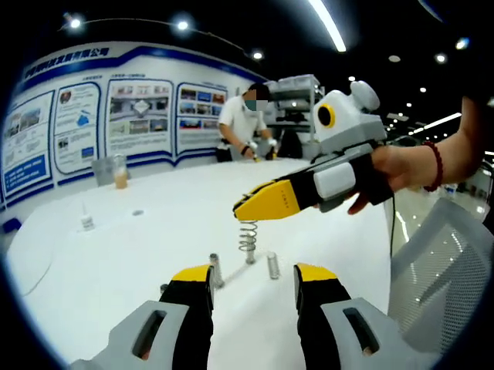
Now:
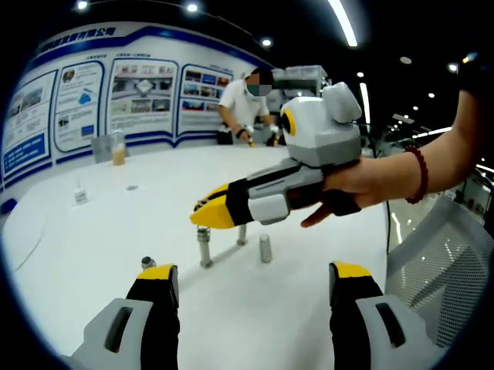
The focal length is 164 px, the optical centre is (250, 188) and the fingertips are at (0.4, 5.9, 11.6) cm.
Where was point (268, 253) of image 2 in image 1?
[276, 270]
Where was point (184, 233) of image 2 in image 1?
[194, 257]
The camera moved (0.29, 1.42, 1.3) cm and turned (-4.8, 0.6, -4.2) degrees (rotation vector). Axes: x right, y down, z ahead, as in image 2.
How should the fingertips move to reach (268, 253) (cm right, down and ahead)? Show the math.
In image 1: (276, 270)
Lens distortion: small
Corrected for the turn = (276, 270) rotated by (4.8, -0.6, 4.2) degrees = (268, 255)
Parallax in y = 255 - 253 = 2 px, too small to triangulate
Depth by eye ≈ 22.3 cm
Right of the camera ≈ 2.6 cm
Down from the camera ≈ 9.4 cm
Offset = (right, down, depth) - fingertips = (2.6, 9.4, 22.3) - (0.4, 5.9, 11.6) = (2.2, 3.5, 10.7) cm
Between the fingers? no
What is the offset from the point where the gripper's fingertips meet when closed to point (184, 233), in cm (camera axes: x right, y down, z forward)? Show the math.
In image 1: (194, 257)
Lens distortion: small
Corrected for the turn = (194, 257) rotated by (4.8, -0.6, 4.2) degrees = (189, 237)
Parallax in x = 189 - 184 = 5 px, too small to triangulate
Depth by eye ≈ 25.5 cm
Right of the camera ≈ -11.3 cm
Down from the camera ≈ 7.5 cm
Offset = (right, down, depth) - fingertips = (-11.3, 7.5, 25.5) - (0.4, 5.9, 11.6) = (-11.7, 1.6, 13.9) cm
Between the fingers? no
